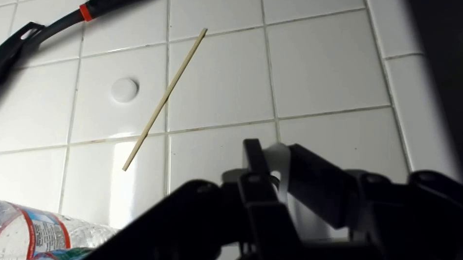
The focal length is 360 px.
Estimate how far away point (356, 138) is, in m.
0.319
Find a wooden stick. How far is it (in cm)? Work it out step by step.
Pixel: (200, 38)
Opposite edges: (123, 170), (205, 28)
Apparent size = sqrt((205 - 123)^2 + (170 - 28)^2) = 164 px
Actual size: about 18.1 cm
Distance = focal length * actual size / apparent size = 360 * 18.1 / 164 = 39.7 cm
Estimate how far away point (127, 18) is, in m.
0.443
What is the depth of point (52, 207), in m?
0.366
